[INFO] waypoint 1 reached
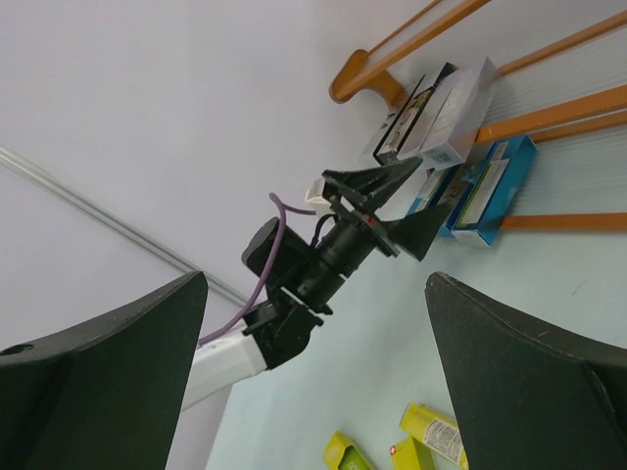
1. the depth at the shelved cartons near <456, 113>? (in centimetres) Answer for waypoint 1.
Its depth is about 46.6 centimeters.
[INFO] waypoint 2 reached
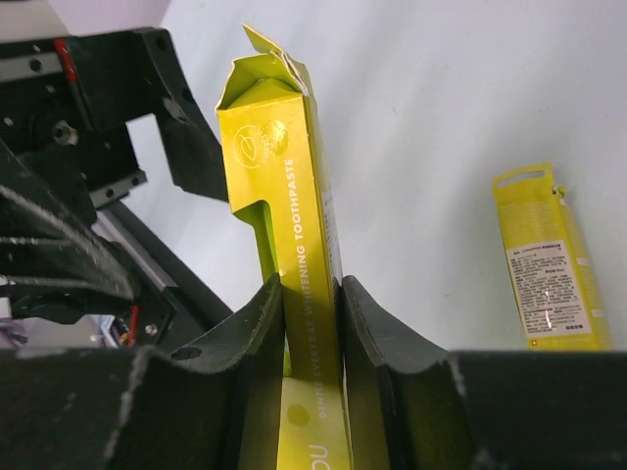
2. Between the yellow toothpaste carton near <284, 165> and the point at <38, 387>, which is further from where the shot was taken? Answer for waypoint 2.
The yellow toothpaste carton near <284, 165> is further.
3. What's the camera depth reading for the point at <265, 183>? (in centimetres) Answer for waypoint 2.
I'd say 12.1 centimeters.
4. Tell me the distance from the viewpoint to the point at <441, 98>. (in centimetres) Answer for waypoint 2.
It's about 32.2 centimeters away.
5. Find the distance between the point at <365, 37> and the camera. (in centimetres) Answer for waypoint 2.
Looks like 38.2 centimeters.
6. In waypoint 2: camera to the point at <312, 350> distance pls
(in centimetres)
Around 12.7 centimeters.
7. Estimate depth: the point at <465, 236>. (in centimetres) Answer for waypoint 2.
I'd estimate 28.8 centimeters.
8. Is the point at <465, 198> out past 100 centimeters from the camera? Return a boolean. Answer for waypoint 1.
False
